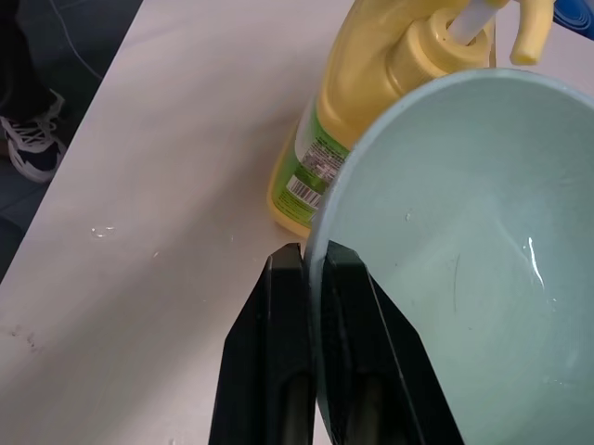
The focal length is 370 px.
the spot at pixel column 243, row 120 or the spot at pixel column 480, row 247 nearer to camera The spot at pixel column 480, row 247
closer one? the spot at pixel column 152, row 397 / the spot at pixel column 521, row 206 The spot at pixel column 521, row 206
distance from camera to the spot at pixel column 346, row 289? About 7.1 cm
